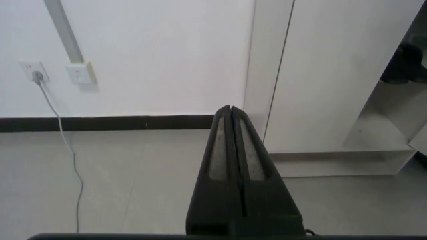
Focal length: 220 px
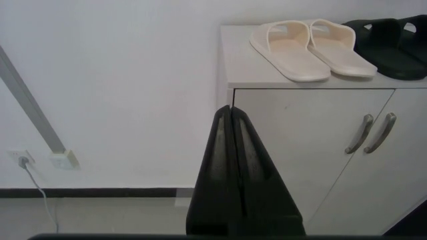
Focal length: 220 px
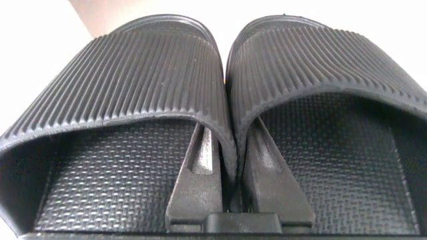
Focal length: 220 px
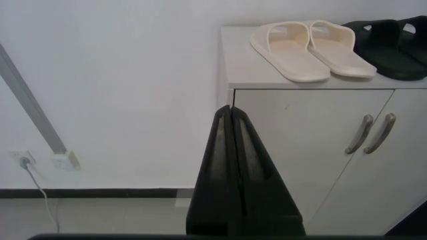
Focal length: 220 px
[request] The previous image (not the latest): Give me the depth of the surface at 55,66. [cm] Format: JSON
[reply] {"result_cm": 23.9}
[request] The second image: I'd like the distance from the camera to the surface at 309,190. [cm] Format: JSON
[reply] {"result_cm": 56.1}
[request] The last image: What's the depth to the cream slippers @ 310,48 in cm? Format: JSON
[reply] {"result_cm": 41.8}
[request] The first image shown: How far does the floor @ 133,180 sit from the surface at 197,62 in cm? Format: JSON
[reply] {"result_cm": 49.5}
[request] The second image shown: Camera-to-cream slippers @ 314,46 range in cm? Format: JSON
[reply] {"result_cm": 41.1}
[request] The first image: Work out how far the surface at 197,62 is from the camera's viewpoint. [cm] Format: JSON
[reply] {"result_cm": 80.1}
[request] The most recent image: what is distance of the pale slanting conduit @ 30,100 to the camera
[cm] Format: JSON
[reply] {"result_cm": 69.6}
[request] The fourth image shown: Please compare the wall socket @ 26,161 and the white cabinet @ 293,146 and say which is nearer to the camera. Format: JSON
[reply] {"result": "white cabinet"}
